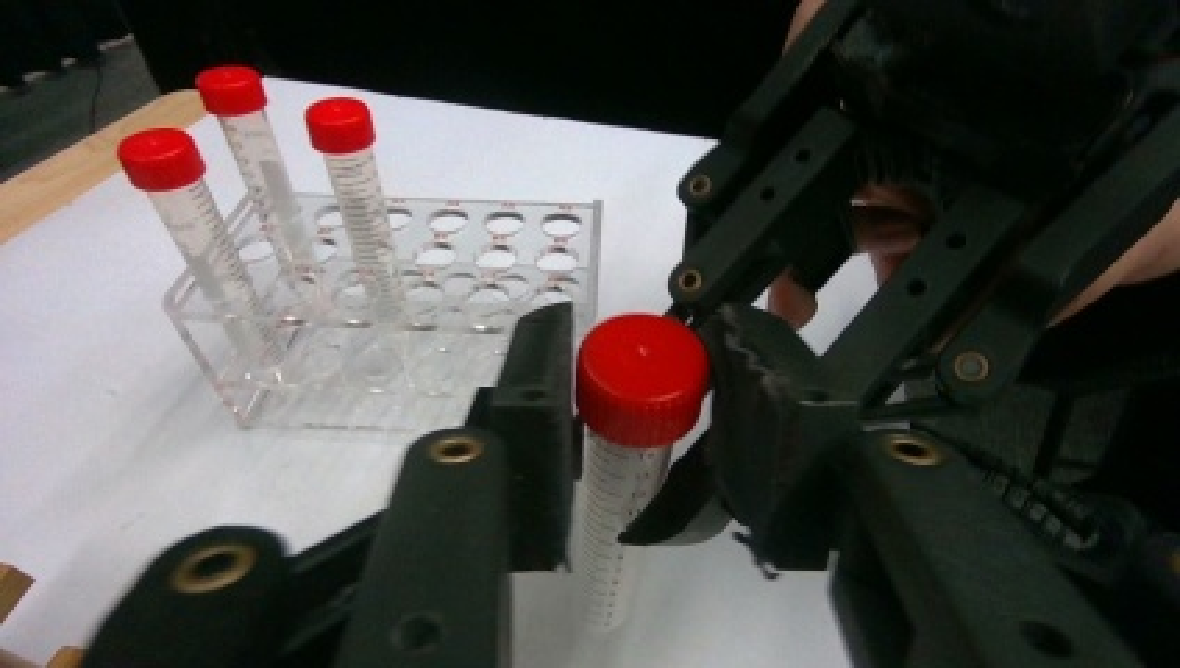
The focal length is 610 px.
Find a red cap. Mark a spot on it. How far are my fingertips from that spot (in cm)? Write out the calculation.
Where the fingertips would meet: pixel (641, 375), depth: about 11.4 cm
Red cap: pixel (641, 391), depth: about 8.5 cm
Forward = object depth - fingertip depth = 8.5 - 11.4 = -2.9 cm
Right of the fingertips: about -0.2 cm
Down from the fingertips: about 0.0 cm
Straight-line distance = sqrt(forward^2 + right^2 + down^2) = sqrt((-2.9)^2 + (-0.2)^2 + 0.0^2) = 2.9 cm
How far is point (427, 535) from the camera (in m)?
0.056
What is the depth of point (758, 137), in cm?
13.3
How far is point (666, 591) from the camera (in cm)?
21.7
